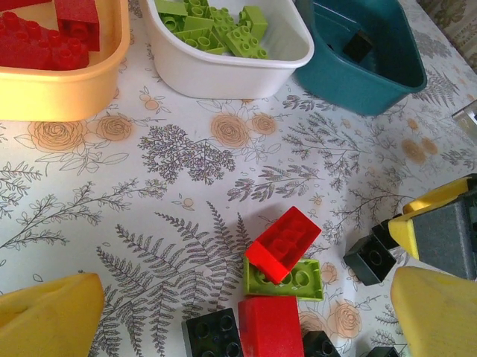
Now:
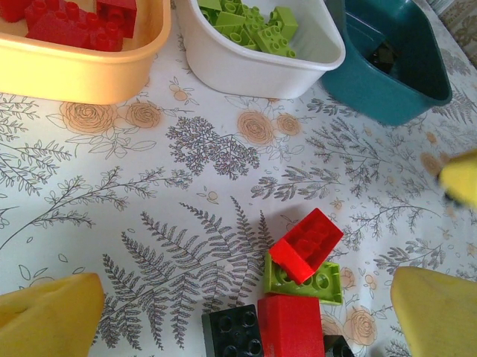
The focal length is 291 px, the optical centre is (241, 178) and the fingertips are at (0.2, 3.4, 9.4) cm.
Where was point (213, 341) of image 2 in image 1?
[191, 348]
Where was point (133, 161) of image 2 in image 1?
[106, 174]
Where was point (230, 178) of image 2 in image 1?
[206, 183]
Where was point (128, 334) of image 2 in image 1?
[108, 348]
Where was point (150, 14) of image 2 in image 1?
[114, 26]
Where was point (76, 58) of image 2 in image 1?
[37, 80]
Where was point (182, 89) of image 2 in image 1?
[153, 98]
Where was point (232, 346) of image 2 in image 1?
[210, 351]
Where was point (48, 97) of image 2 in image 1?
[15, 119]
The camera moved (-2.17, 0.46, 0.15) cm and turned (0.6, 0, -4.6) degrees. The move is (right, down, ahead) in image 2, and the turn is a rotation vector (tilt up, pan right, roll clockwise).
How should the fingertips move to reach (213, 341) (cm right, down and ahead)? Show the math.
In image 1: (191, 348)
Lens distortion: small
Corrected for the turn = (191, 348) rotated by (-0.6, 0, 4.6) degrees = (177, 348)
Parallax in x = 177 − 213 = -36 px
Pixels from centre = 177 − 241 = -64 px
Depth = (focal length × move right − pixels from centre × move ahead) ÷ parallax = (291 × (-2.17) − (-64) × 0.15) ÷ (-36) = (-631.47 − (-9.6)) ÷ (-36) = -621.87 ÷ (-36) = 17.3 cm
Right of the camera = (x − centre x) × depth ÷ focal length = (213 − 241) × 17.3 ÷ 291 = -1.7 cm
Down from the camera = (y − centre y) × depth ÷ focal length = (341 − 178) × 17.3 ÷ 291 = 9.7 cm
Offset = (right, down, depth) − fingertips = (-1.7, 9.7, 17.3) − (0.2, 3.4, 9.4) = (-1.9, 6.3, 7.9) cm
Between the fingers? no
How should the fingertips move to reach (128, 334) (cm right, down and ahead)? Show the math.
In image 1: (108, 348)
Lens distortion: small
Corrected for the turn = (108, 348) rotated by (-0.6, 0, 4.6) degrees = (94, 341)
Parallax in x = 94 − 128 = -34 px
Pixels from centre = 94 − 241 = -147 px
Depth = (focal length × move right − pixels from centre × move ahead) ÷ parallax = (291 × (-2.17) − (-147) × 0.15) ÷ (-34) = (-631.47 − (-22.05)) ÷ (-34) = -609.42 ÷ (-34) = 17.9 cm
Right of the camera = (x − centre x) × depth ÷ focal length = (128 − 241) × 17.9 ÷ 291 = -7.0 cm
Down from the camera = (y − centre y) × depth ÷ focal length = (334 − 178) × 17.9 ÷ 291 = 9.6 cm
Offset = (right, down, depth) − fingertips = (-7.0, 9.6, 17.9) − (0.2, 3.4, 9.4) = (-7.2, 6.2, 8.5) cm
Between the fingers? no
